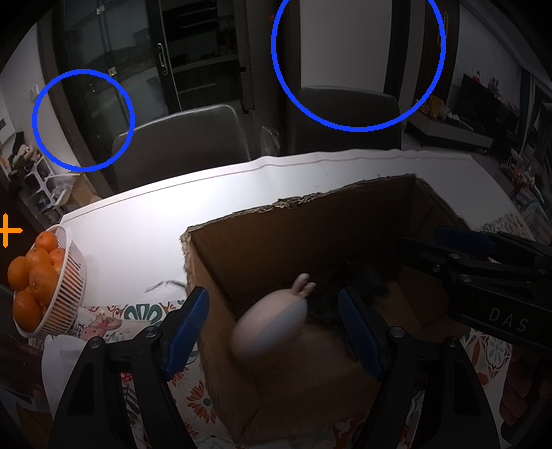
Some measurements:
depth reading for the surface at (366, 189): 7 in
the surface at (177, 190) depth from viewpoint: 16 in
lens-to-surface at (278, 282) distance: 10 in
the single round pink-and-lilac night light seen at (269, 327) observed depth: 5 in
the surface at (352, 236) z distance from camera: 9 in
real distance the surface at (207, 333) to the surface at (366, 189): 6 in
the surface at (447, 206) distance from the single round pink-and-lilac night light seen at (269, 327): 7 in
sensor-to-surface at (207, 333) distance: 4 in
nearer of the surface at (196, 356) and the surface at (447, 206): the surface at (447, 206)
